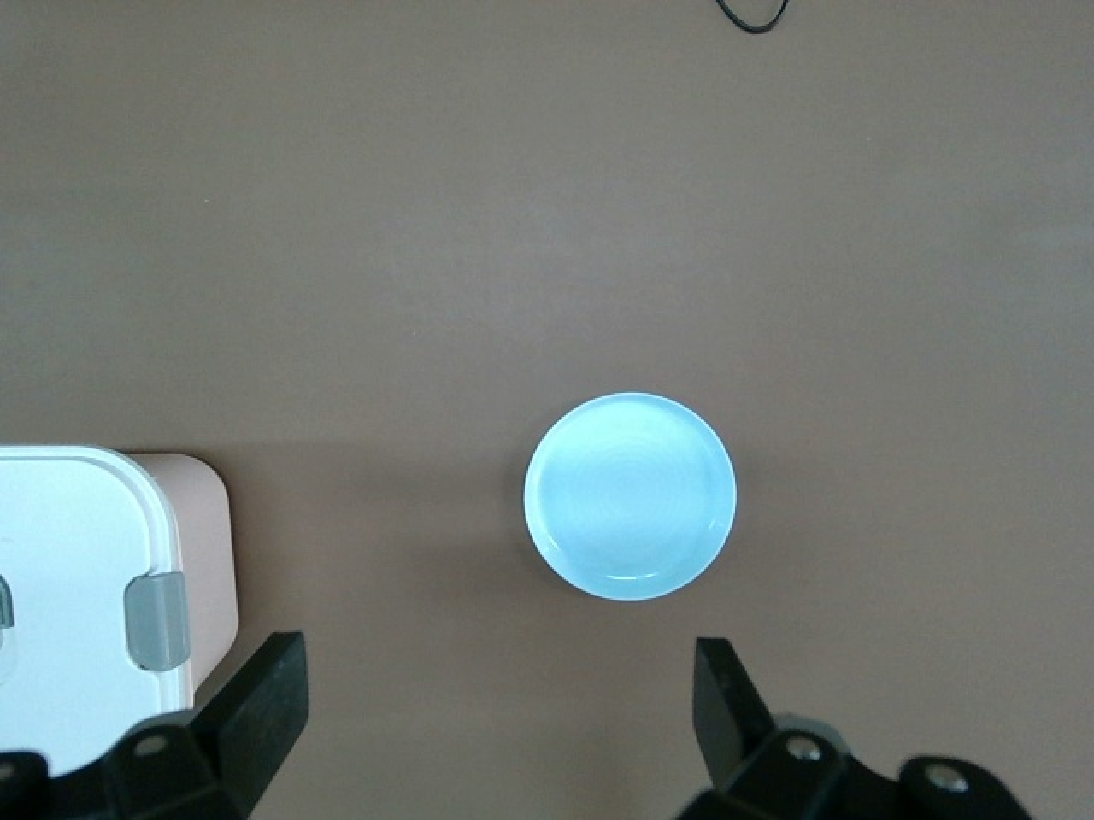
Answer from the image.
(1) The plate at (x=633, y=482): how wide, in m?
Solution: Roughly 0.185 metres.
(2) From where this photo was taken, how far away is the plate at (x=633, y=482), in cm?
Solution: The camera is 58.9 centimetres from the plate at (x=633, y=482).
